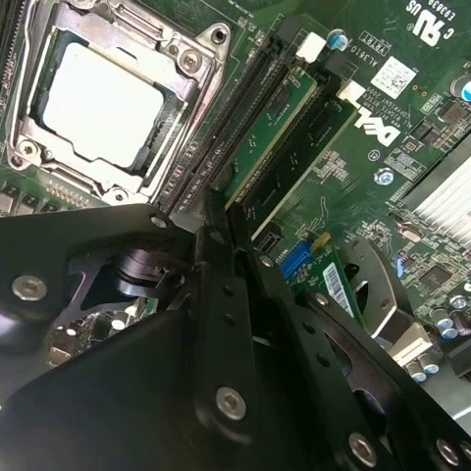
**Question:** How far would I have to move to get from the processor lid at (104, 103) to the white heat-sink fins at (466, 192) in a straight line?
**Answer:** They're about 15.4 centimetres apart.

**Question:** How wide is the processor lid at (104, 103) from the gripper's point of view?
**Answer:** Approximately 4.3 centimetres.

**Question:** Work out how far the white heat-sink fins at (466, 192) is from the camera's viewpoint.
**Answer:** Roughly 15.9 centimetres from the viewpoint.

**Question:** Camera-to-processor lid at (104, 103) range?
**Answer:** Depth: 16.0 centimetres.

